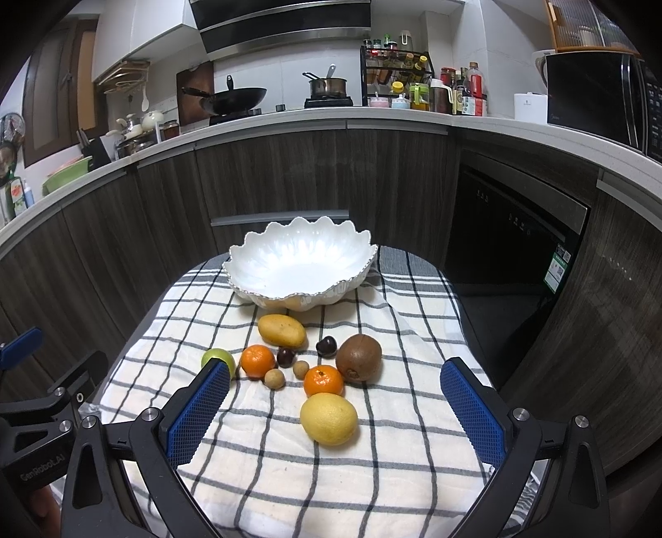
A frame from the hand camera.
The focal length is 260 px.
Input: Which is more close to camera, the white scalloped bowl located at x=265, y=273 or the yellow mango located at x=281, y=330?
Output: the yellow mango
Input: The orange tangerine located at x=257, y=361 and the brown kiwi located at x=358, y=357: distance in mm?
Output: 128 mm
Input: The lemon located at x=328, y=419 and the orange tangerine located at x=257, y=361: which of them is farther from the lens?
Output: the orange tangerine
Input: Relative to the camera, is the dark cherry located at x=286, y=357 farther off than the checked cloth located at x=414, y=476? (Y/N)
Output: Y
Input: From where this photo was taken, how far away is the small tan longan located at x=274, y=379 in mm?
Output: 295 mm
